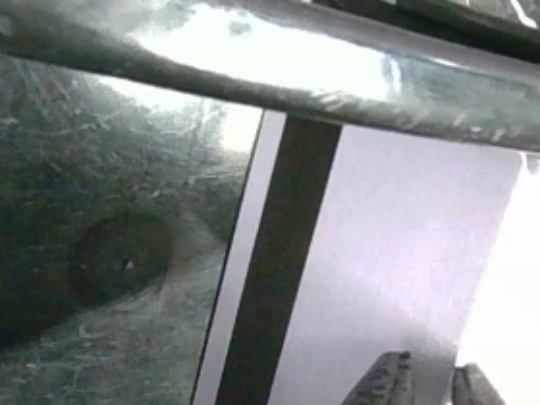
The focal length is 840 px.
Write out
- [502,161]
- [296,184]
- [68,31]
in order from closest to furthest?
1. [68,31]
2. [502,161]
3. [296,184]

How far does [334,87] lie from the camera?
0.265 feet

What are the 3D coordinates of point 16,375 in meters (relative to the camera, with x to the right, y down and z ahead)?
(-0.046, 0.033, 0.166)

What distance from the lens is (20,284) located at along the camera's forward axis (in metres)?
0.16

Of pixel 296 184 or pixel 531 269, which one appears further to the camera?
pixel 296 184

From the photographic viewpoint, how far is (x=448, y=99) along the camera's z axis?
87mm

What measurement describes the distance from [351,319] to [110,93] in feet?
0.19

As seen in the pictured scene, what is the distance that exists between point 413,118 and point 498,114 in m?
0.01

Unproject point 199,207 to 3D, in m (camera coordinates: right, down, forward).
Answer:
(-0.013, 0.001, 0.171)

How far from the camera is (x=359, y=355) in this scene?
0.15 m

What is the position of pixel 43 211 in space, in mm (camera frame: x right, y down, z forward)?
(-39, 2, 157)

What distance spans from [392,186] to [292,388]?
4.5 centimetres

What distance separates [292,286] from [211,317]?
29mm

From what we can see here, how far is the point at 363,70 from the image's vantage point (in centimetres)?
8.2

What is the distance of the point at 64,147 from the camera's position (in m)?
0.15

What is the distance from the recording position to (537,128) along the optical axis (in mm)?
95

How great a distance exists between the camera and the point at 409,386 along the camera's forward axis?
0.444 ft

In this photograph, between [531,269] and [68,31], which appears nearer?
[68,31]

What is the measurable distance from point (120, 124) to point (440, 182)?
0.06 meters

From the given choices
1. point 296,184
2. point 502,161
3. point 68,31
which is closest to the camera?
point 68,31

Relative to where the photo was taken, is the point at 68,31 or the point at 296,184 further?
the point at 296,184

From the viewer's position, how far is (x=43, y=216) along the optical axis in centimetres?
15.8

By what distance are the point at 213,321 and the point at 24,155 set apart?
4.9cm
